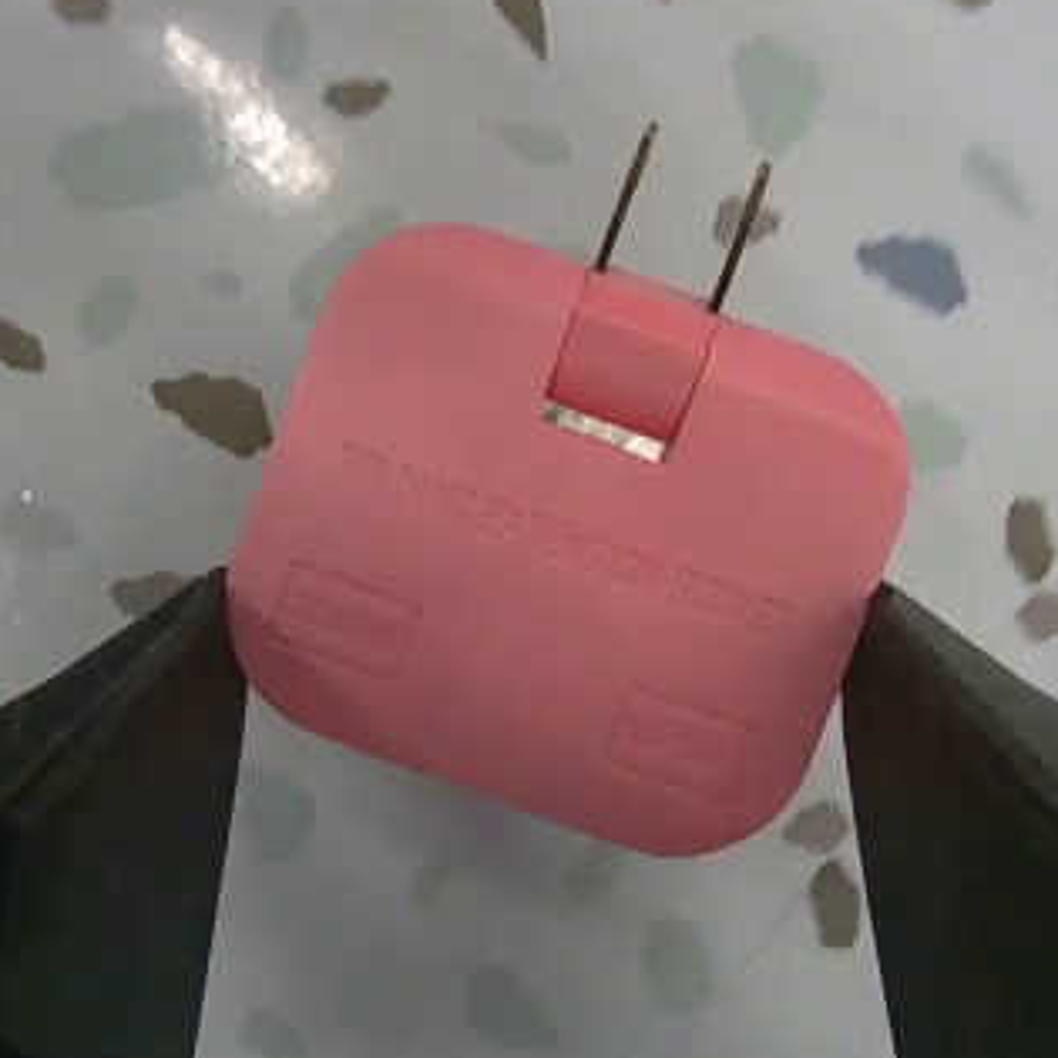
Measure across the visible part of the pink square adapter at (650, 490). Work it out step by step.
Actual size ≈ 6.2 cm
Edge pixels: (305, 364), (879, 574)
Apparent size = √((879 − 305)² + (574 − 364)²) = 611 px
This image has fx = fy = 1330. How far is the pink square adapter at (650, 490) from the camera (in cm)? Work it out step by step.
Distance from the camera = focal length × actual size ÷ apparent size = 1330 × 6.2 ÷ 611 = 13.5 cm
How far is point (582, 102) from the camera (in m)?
0.21
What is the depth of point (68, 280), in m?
0.20
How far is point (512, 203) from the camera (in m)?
0.21
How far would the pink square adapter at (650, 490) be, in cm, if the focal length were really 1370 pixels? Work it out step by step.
Distance from the camera = focal length × actual size ÷ apparent size = 1370 × 6.2 ÷ 611 = 13.9 cm
